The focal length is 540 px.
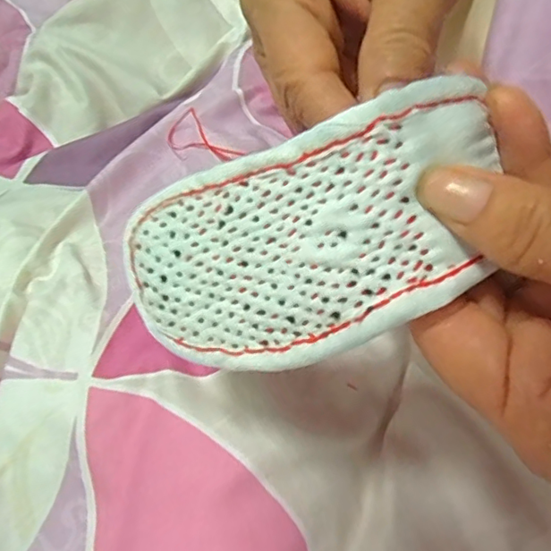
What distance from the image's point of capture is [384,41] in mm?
164

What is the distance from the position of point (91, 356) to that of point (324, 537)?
0.12 metres

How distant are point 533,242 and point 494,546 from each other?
0.14 metres

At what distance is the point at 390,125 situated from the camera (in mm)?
137

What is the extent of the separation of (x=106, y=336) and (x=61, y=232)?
0.271 ft

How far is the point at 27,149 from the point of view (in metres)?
0.40

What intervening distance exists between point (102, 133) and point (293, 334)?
0.29 m

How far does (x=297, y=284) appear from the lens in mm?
146

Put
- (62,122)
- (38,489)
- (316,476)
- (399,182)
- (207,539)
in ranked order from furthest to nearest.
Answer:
(62,122)
(38,489)
(316,476)
(207,539)
(399,182)

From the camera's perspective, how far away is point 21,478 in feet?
0.78

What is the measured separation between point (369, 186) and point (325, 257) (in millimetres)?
22

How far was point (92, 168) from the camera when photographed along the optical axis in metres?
0.38

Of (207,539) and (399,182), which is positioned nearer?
(399,182)

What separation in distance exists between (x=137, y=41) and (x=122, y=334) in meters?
0.26

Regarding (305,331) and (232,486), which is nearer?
(305,331)

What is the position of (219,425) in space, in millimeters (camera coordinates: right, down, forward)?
(-22, 59, 213)

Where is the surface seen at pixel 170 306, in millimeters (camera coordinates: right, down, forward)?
(-32, 9, 163)

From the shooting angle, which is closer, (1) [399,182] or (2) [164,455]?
(1) [399,182]

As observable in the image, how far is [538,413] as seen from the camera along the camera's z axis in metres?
0.13

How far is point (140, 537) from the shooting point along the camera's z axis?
20.5 centimetres

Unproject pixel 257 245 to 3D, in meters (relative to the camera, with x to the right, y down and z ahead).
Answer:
(-0.005, -0.008, 0.149)

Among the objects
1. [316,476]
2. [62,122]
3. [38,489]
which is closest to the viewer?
[316,476]

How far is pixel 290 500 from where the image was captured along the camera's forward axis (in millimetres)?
205
